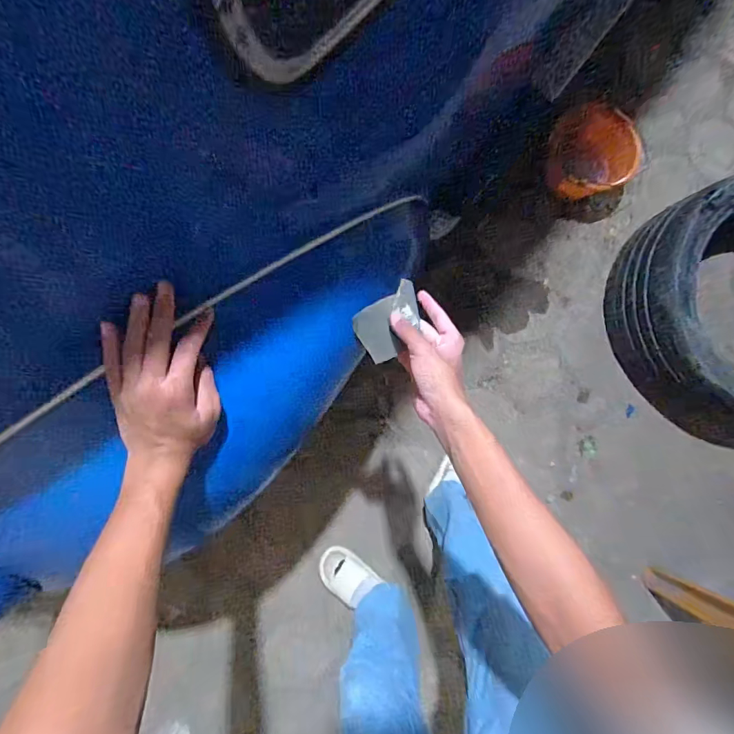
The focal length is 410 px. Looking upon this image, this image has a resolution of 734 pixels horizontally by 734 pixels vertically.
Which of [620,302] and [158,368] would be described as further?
[620,302]

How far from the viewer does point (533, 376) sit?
1.240m

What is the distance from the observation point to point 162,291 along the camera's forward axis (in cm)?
35.3

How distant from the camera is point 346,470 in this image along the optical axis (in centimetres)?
119.8

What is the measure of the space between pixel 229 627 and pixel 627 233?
1.650 meters

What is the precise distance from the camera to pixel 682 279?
101.0 cm

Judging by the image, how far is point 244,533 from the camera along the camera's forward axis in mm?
1180

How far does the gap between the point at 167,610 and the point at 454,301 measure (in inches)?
46.79

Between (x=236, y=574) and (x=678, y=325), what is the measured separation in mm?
1353

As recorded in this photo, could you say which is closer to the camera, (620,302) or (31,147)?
(31,147)

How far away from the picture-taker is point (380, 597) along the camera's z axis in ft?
3.340

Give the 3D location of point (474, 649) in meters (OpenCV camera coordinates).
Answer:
(0.172, 0.449, 0.651)

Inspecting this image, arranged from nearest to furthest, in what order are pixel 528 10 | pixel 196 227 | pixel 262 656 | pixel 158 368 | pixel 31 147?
pixel 158 368
pixel 31 147
pixel 196 227
pixel 528 10
pixel 262 656

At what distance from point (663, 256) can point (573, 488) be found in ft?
2.216

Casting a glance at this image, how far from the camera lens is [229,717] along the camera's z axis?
3.680 feet

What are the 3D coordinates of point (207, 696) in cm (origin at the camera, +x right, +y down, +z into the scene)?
(-44.2, 91.2, 113.4)

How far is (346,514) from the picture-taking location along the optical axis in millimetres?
1181

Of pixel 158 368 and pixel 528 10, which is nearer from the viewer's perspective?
pixel 158 368

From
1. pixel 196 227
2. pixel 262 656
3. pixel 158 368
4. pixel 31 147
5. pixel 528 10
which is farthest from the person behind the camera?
pixel 262 656

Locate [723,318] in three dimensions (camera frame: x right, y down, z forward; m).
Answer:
(1.285, -0.175, 1.478)

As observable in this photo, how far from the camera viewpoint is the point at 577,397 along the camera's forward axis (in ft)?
4.072

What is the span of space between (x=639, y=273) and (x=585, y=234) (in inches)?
8.17

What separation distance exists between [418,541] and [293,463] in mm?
424
